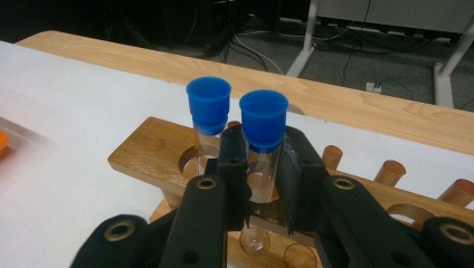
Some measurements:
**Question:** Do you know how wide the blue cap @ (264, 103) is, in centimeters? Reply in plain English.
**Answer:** Side to side, the width of the blue cap @ (264, 103) is about 1.2 centimeters.

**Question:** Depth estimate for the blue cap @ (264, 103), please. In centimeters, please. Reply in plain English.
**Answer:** From the lens, the blue cap @ (264, 103) is about 7.0 centimeters away.

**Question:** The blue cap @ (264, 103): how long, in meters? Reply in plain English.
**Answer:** At its longest, the blue cap @ (264, 103) measures roughly 0.019 meters.

